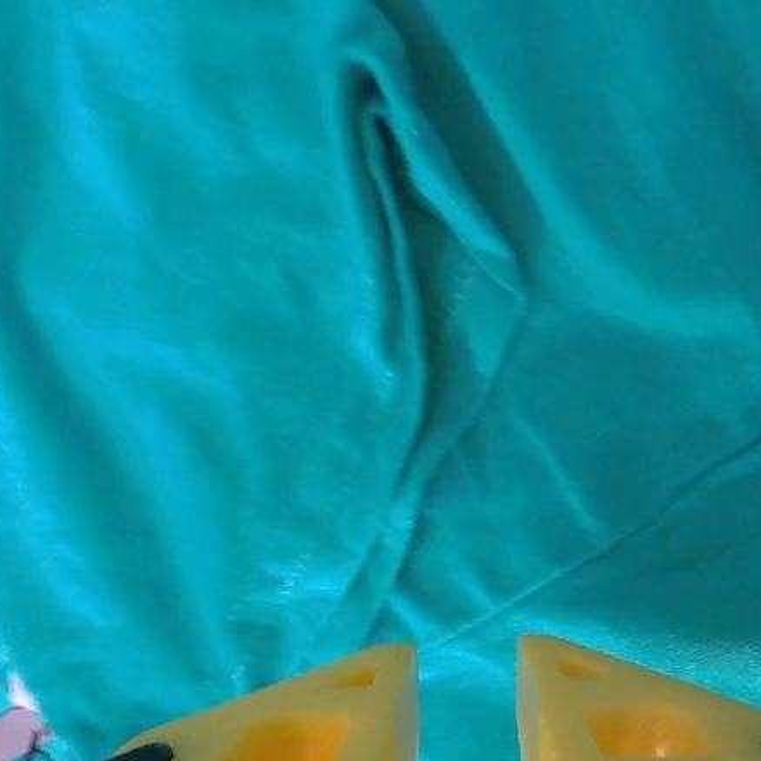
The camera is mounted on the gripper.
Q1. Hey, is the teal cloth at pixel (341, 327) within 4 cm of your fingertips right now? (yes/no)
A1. no

